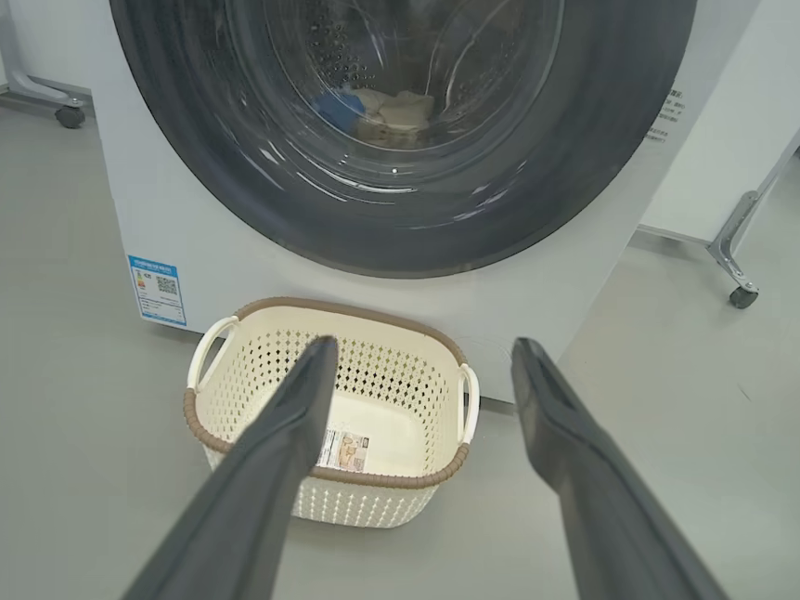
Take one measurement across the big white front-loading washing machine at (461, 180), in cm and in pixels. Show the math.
Actual size ≈ 60.7 cm
Edge pixels: (109, 180), (660, 180)
Apparent size = 660 − 109 = 551 px
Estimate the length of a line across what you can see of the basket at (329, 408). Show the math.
Actual size ≈ 24.9 cm
Edge pixels: (308, 518), (350, 307)
Apparent size = √((350 − 308)² + (518 − 307)²) = 215 px
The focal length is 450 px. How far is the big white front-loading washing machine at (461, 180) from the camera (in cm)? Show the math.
Distance from the camera = focal length × actual size / apparent size = 450 × 60.7 / 551 = 49.6 cm
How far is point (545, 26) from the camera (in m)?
0.38
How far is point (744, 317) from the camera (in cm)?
108.7
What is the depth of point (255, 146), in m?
0.46
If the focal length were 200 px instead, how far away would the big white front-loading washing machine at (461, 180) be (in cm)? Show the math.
Distance from the camera = focal length × actual size / apparent size = 200 × 60.7 / 551 = 22.0 cm
